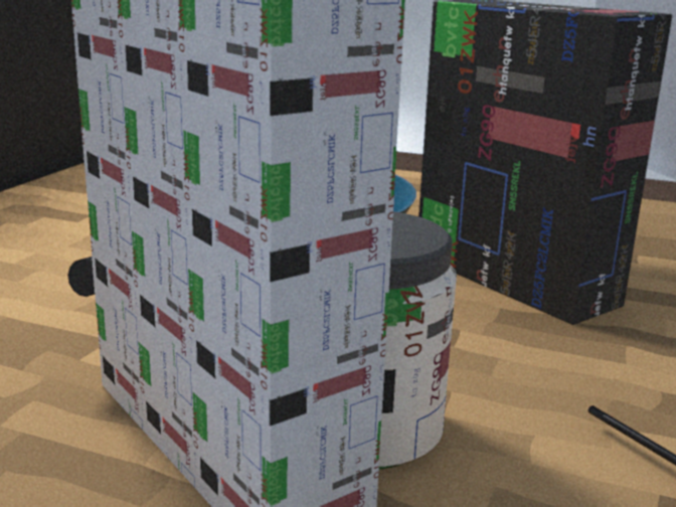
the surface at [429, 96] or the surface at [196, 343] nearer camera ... the surface at [196, 343]
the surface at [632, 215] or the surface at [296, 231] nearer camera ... the surface at [296, 231]
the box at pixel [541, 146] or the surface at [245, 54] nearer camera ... the surface at [245, 54]
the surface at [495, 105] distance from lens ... 23.2 in
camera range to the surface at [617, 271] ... 23.0 in
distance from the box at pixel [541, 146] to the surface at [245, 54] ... 13.2 in
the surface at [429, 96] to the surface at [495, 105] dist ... 2.7 in
